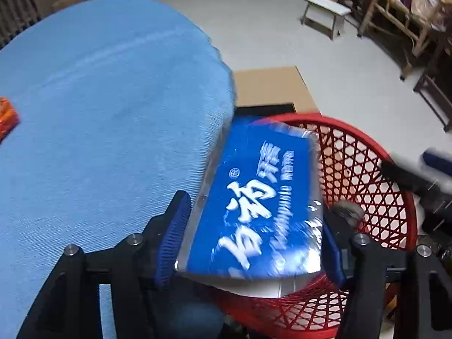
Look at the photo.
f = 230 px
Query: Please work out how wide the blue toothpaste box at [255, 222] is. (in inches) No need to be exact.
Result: 2 inches
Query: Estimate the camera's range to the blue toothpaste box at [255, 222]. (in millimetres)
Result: 86 millimetres
